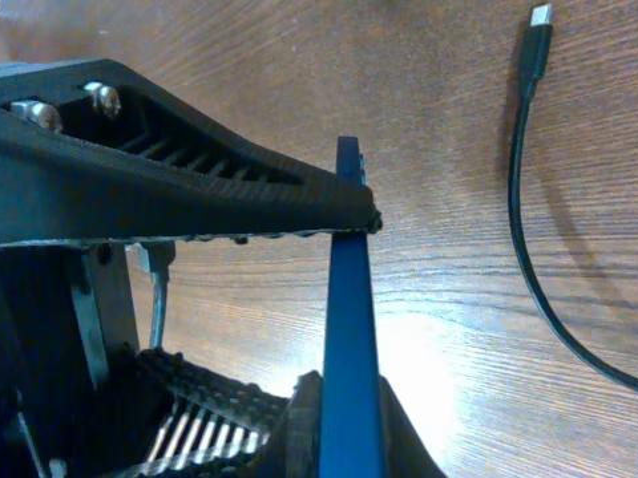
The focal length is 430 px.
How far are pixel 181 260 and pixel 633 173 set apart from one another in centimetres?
37.2

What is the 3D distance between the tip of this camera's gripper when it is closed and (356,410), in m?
0.03

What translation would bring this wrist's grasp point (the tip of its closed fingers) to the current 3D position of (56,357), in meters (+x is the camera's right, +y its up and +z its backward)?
(-0.076, 0.004, -0.023)

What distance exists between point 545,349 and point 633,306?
41mm

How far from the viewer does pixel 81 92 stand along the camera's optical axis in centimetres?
9.0

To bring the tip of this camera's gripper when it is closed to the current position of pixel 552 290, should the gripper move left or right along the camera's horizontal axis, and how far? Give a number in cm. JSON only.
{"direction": "right", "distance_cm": 9.0}

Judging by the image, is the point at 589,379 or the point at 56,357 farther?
the point at 589,379

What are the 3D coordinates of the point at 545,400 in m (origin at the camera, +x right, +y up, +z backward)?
(0.101, -0.072, -0.185)

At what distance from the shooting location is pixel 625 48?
137mm

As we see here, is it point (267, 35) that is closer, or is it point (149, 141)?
point (149, 141)

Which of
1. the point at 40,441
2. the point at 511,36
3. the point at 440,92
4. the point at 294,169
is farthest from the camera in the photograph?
the point at 440,92

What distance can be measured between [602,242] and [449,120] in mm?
81

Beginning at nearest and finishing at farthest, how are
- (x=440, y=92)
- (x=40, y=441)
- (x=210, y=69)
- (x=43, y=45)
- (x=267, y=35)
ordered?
(x=40, y=441) < (x=440, y=92) < (x=267, y=35) < (x=210, y=69) < (x=43, y=45)

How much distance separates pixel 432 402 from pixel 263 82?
21.9cm

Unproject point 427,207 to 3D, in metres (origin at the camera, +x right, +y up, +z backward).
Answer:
(0.054, 0.015, -0.209)

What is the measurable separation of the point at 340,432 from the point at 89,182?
2.14 inches

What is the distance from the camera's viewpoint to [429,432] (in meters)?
0.24

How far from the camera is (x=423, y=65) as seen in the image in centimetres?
19.4

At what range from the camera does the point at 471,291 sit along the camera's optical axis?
0.658 feet

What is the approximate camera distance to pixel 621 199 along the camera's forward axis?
14.7 cm

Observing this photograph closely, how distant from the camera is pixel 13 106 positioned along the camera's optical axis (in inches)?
2.89

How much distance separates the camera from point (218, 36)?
0.30 meters

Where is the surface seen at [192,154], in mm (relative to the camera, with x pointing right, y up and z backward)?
(-29, 19, -102)

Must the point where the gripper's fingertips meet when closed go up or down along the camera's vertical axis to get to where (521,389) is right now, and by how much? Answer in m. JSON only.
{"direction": "down", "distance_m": 0.035}

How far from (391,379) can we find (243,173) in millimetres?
196

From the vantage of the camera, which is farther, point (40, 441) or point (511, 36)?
point (511, 36)

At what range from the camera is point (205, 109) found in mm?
336
